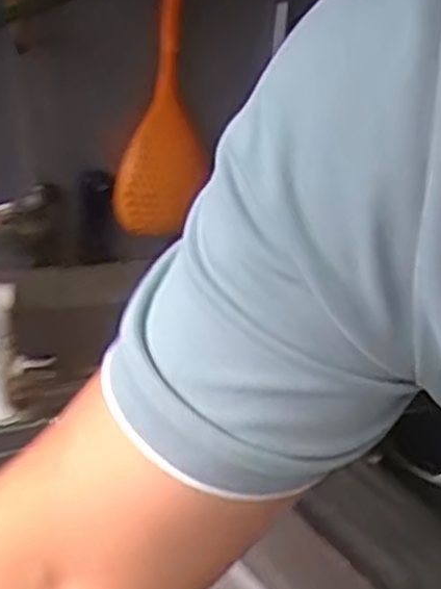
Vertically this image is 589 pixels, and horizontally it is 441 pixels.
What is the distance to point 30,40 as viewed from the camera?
851 mm

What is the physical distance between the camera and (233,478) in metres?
0.24

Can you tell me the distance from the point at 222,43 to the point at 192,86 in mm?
72

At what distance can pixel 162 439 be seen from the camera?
0.24 meters

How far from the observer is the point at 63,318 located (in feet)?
3.24

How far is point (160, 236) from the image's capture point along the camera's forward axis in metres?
1.12

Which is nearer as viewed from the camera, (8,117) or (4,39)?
(4,39)

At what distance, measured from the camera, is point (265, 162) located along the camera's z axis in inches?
8.74

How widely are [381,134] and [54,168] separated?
3.484 ft

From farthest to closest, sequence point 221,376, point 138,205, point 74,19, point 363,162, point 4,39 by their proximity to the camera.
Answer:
point 138,205 > point 74,19 > point 4,39 > point 221,376 > point 363,162

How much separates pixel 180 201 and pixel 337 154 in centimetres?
90.1

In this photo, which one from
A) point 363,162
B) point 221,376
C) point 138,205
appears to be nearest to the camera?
point 363,162

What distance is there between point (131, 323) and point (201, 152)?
0.85m

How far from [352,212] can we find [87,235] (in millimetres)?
840

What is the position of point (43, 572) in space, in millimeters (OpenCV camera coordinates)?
(-65, 102, 286)

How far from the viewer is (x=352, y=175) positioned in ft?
0.67

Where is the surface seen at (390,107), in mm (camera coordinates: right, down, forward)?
(41, -45, 197)

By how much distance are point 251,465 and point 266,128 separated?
0.324ft

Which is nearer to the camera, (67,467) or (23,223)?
(67,467)

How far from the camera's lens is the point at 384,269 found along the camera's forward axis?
0.21 metres

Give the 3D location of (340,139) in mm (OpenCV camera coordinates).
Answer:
(30, -39, 206)

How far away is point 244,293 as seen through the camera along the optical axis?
0.22m

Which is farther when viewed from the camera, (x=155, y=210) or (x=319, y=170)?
(x=155, y=210)
